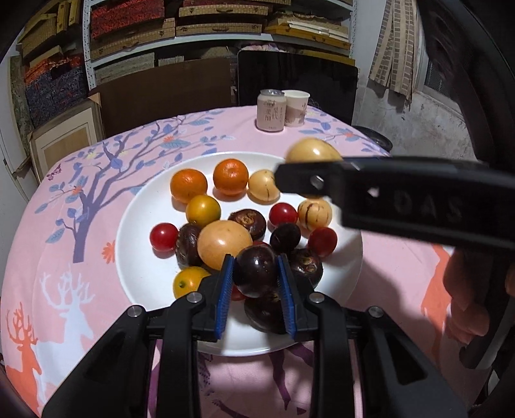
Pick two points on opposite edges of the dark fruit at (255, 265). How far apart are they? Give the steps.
Actual size ≈ 3.3 cm
Opposite edges: (255, 244), (255, 298)
Apparent size = 298 - 244 = 54 px
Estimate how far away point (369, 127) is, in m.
1.359
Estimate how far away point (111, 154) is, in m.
0.355
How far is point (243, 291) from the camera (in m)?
0.112
